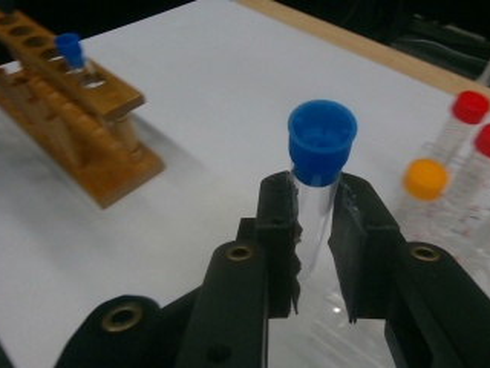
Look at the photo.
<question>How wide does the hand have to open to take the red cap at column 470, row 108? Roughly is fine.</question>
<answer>about 2 cm</answer>
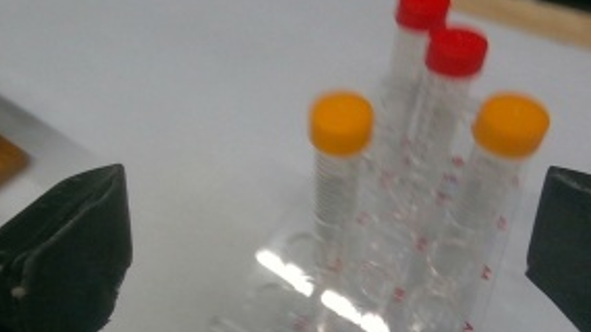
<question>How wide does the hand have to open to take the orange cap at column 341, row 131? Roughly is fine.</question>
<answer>about 2 cm</answer>
